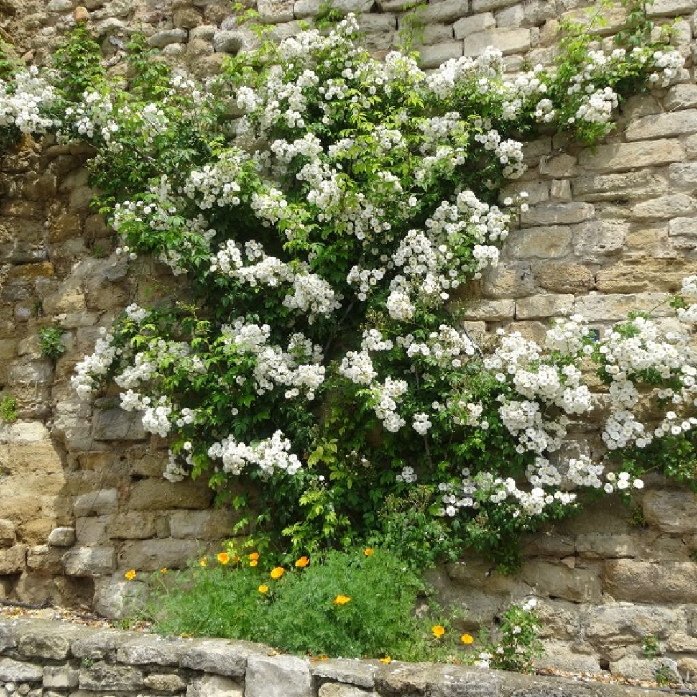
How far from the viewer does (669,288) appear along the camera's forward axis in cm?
390

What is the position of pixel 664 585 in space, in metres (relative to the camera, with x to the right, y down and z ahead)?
(1.54, 1.15, 3.56)

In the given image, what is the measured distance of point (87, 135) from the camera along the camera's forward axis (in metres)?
4.89

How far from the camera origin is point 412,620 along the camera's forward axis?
3467mm

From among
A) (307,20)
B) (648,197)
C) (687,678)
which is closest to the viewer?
(687,678)

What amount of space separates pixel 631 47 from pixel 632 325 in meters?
1.70

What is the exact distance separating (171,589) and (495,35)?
3870mm

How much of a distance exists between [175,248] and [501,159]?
1997 millimetres

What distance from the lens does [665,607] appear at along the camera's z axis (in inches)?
140

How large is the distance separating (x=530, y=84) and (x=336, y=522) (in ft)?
9.00

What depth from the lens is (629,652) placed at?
3533mm

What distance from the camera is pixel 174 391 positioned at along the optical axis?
4.42 meters

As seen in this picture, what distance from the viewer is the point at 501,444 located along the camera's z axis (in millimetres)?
3824

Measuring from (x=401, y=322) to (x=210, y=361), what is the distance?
1.12m

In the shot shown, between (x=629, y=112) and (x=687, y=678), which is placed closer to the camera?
(x=687, y=678)

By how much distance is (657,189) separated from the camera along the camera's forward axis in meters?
4.02

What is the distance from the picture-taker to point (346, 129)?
4531 mm

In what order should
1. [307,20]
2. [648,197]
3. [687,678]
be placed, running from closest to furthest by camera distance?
[687,678], [648,197], [307,20]

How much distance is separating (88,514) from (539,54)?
400cm

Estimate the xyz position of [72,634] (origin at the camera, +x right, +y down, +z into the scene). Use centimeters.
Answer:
(-131, 135, 347)

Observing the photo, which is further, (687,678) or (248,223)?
(248,223)

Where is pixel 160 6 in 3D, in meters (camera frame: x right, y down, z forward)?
(-1.36, -2.47, 5.30)

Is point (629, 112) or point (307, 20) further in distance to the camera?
point (307, 20)
